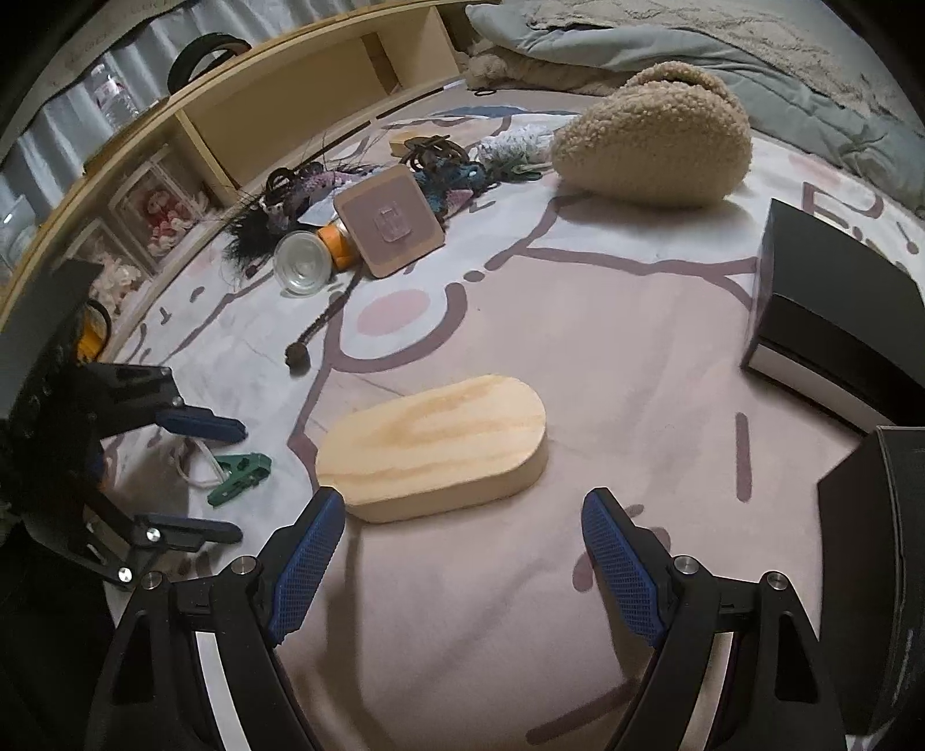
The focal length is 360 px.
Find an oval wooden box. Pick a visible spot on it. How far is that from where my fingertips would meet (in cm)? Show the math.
Where the fingertips would meet: at (469, 500), depth ≈ 12.9 cm
Oval wooden box: at (434, 445), depth ≈ 12.9 cm
Ahead = object depth - fingertip depth = 12.9 - 12.9 = 0.0 cm
Right of the fingertips ≈ -1.3 cm
Down from the fingertips ≈ -2.1 cm
Total distance = √(ahead² + right² + down²) = √(0.0² + (-1.3)² + (-2.1)²) = 2.5 cm
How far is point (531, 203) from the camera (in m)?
0.252
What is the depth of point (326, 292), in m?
0.253
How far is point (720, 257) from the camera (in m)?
0.164
